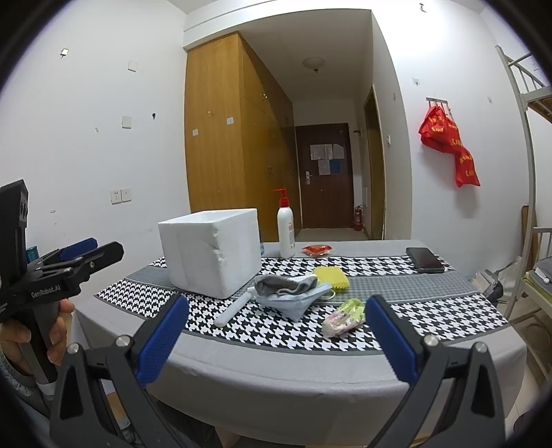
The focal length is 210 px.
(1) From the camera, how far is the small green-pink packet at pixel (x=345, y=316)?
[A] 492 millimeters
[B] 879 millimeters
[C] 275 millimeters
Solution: [C]
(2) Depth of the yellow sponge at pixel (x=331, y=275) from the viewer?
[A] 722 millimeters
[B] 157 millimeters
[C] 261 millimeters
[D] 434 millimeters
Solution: [D]
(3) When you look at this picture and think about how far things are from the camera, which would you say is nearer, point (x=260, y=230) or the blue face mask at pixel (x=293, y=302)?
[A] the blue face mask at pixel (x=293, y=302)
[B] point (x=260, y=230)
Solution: [A]
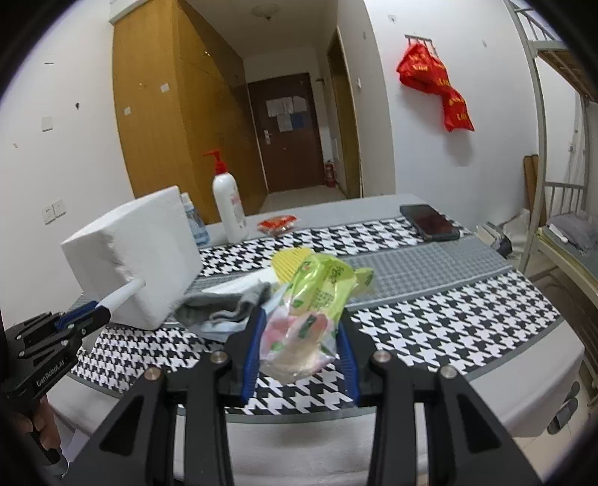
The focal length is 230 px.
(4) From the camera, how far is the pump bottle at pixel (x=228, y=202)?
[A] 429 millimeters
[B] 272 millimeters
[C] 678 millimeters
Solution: [A]
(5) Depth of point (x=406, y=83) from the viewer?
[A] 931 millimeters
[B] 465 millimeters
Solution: [A]
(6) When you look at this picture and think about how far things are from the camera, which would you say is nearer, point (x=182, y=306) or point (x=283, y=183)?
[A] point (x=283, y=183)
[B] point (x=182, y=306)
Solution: [B]
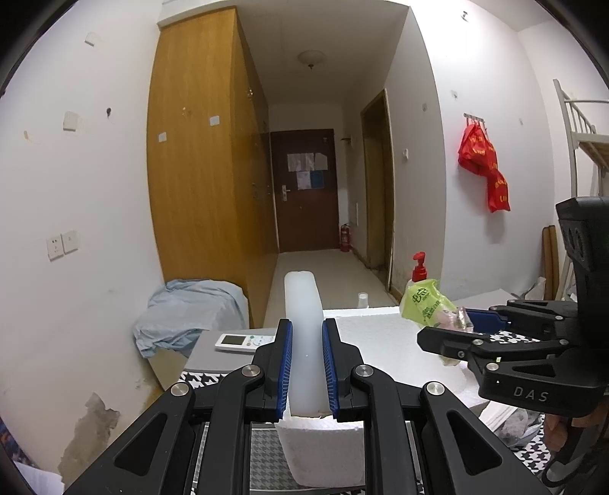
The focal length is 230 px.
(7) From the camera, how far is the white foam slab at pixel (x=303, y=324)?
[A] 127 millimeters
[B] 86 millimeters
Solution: [A]
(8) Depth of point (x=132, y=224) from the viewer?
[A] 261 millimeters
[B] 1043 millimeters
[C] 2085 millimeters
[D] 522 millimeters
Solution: [B]
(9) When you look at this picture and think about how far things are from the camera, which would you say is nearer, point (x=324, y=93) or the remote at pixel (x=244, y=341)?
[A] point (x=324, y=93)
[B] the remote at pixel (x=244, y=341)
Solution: [B]
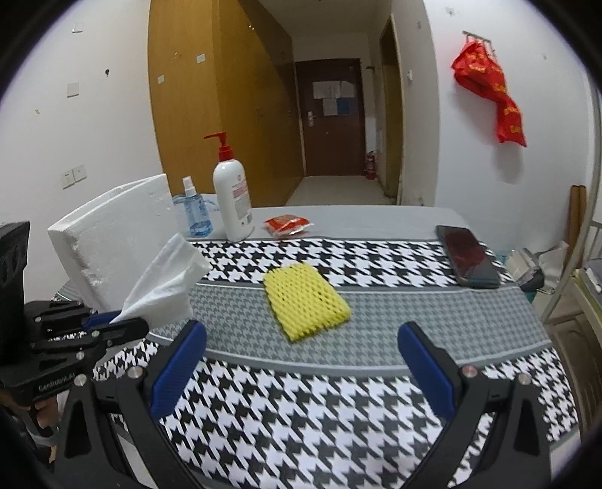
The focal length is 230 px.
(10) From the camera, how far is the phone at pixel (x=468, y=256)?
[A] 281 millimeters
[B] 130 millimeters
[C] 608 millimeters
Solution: [A]
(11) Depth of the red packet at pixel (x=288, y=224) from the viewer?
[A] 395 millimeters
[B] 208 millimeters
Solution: [A]
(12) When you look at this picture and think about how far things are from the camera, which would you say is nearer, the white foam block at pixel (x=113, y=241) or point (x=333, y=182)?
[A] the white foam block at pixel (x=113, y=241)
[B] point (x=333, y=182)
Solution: [A]
